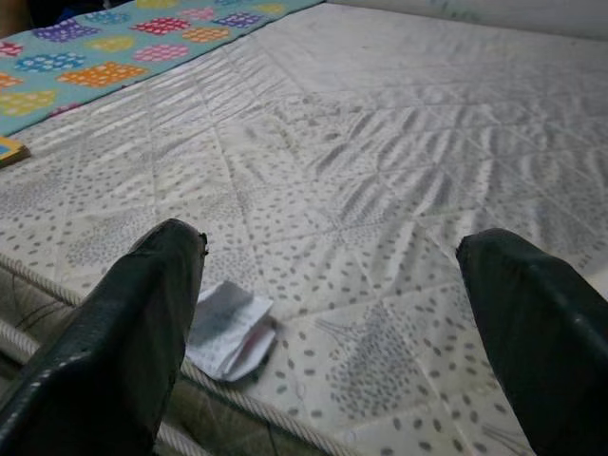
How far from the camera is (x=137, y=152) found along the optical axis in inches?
22.38

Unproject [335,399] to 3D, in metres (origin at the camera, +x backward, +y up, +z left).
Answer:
(-0.294, -0.132, -0.025)

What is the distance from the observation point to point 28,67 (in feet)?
2.743

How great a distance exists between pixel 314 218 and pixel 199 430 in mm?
247

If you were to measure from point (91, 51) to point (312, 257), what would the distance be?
2.829ft

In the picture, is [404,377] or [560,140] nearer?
[404,377]

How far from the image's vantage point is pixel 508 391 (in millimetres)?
82

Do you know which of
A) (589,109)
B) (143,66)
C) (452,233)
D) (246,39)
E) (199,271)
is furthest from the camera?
(246,39)

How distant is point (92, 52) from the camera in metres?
0.922

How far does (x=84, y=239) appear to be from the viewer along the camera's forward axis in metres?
0.423

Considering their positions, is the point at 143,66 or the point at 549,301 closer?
the point at 549,301

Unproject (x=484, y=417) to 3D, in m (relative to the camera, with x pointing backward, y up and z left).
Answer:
(-0.288, -0.143, -0.134)

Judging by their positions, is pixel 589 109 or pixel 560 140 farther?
pixel 589 109

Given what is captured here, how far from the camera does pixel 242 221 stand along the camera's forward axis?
450 millimetres

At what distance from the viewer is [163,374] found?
74mm

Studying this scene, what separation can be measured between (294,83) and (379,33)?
0.465 m

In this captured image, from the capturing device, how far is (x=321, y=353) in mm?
323

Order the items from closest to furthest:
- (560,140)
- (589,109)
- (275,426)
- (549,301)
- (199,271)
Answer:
(549,301) → (199,271) → (275,426) → (560,140) → (589,109)

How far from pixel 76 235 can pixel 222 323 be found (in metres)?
0.223

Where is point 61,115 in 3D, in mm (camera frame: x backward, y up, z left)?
(-662, 189, 415)

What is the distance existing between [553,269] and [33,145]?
69.4 centimetres

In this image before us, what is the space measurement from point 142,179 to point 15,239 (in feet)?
0.514

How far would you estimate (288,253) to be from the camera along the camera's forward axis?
412 mm
